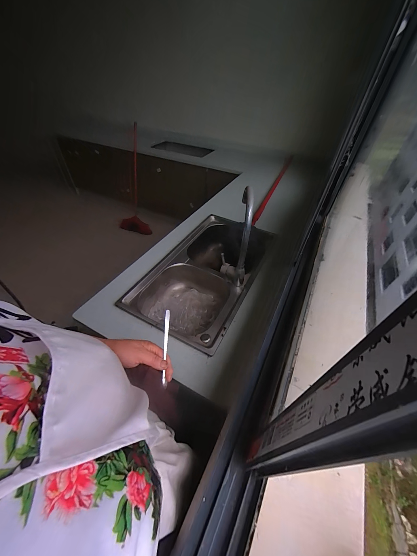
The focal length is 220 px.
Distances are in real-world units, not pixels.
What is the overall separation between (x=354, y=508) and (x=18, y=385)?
1.489ft

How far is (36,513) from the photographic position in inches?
5.08

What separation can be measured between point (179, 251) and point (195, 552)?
0.882m

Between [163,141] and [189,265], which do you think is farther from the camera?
[163,141]

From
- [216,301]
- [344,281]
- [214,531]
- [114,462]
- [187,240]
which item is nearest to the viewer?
[114,462]

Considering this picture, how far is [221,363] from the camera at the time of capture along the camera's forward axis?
65.8 centimetres

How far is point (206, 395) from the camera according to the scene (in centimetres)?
59.7

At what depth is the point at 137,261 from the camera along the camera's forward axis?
91.1cm

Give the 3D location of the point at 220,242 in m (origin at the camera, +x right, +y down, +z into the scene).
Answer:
(0.068, -0.207, 1.259)

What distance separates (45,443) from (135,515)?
87 mm

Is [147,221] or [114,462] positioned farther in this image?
[147,221]

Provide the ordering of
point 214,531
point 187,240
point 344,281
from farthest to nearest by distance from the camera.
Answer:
point 187,240 → point 344,281 → point 214,531

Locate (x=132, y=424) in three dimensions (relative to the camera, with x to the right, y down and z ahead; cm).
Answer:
(-7.6, 14.5, 21.4)

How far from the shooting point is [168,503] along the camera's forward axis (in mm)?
295

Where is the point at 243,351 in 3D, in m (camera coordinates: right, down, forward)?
(0.111, 0.230, 0.680)

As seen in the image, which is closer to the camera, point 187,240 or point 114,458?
point 114,458

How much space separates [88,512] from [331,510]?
0.353 m

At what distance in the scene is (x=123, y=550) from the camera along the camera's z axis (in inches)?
5.78

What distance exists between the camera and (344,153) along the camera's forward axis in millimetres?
443

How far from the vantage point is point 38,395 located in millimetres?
171

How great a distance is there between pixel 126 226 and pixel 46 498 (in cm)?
269.2

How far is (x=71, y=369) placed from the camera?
7.68 inches

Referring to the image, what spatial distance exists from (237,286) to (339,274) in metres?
0.368
